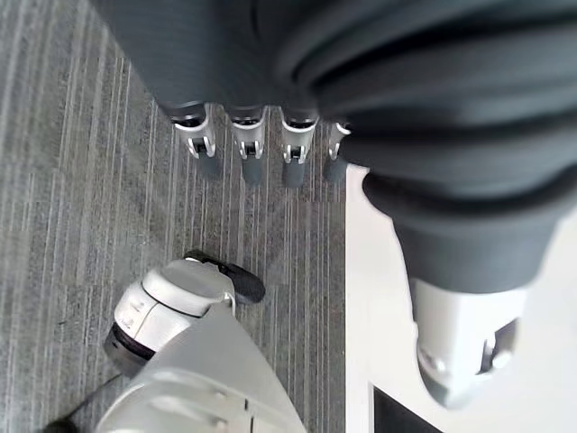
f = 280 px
Could you estimate how much farther the surface at 13,314 is from the camera than the surface at 199,112? Give it in centimetres. Roughly is fine. Say it as you would aloud.
Thirty-seven centimetres
Distance of the surface at 81,396 relative to the surface at 462,355? Give it in centimetres. Roughly is fine. Say it as you would aloud.
Sixty-six centimetres
How far into the scene is the surface at 113,158, counting from the camera? Give it in centimetres. Roughly is fine. Say it as you would aloud.
Fifty-six centimetres
Compare the depth of the surface at 462,355 and the surface at 81,396; which is closer to the camera?
The surface at 462,355
Depth to the surface at 432,309, please. Give it in centimetres. Roughly is fine. Say it as you would aloud.
Seven centimetres
